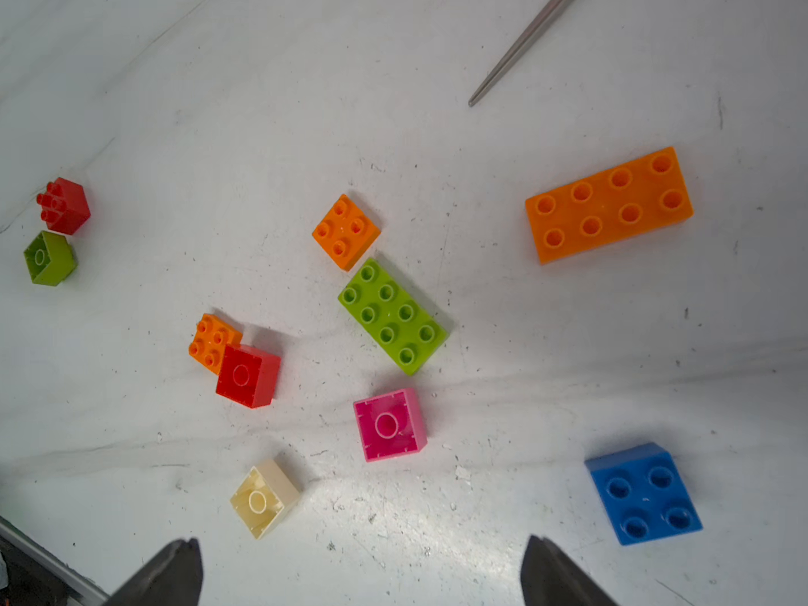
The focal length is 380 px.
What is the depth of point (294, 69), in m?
0.265
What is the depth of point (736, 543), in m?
0.167
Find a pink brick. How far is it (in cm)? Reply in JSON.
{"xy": [390, 417], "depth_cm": 21.2}
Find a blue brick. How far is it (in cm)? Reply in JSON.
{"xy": [637, 479], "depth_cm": 16.7}
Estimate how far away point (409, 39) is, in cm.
23.4
